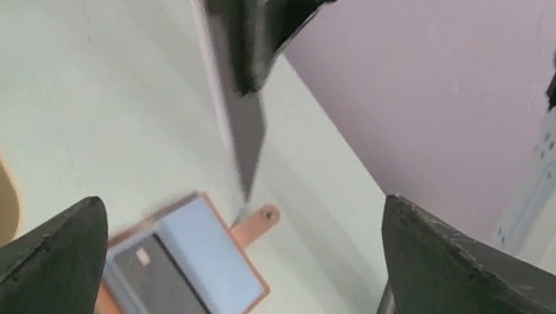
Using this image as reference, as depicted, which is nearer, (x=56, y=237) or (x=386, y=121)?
(x=56, y=237)

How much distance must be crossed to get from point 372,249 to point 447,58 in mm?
306

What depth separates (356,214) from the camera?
0.70 metres

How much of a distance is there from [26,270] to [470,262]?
3.06 inches

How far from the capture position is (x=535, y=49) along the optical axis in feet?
2.45

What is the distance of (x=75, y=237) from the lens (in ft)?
0.39

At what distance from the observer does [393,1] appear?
30.86 inches

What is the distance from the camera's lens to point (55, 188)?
35.9 cm

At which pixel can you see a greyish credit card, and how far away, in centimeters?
(227, 78), 19.6 centimeters

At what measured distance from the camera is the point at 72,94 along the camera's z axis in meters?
0.42

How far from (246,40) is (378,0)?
64.0cm

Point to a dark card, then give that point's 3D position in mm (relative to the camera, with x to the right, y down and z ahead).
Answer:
(169, 300), at (-75, 99, 371)

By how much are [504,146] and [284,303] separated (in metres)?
0.48

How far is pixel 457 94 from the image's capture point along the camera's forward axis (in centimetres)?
80.1

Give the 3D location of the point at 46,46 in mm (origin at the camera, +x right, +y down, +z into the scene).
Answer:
(-188, -89, 423)

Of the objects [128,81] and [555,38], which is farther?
[555,38]

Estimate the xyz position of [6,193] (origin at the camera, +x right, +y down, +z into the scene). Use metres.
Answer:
(-0.147, 0.020, 0.284)

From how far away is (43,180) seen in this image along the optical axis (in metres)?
0.35

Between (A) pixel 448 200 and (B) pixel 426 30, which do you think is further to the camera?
(A) pixel 448 200
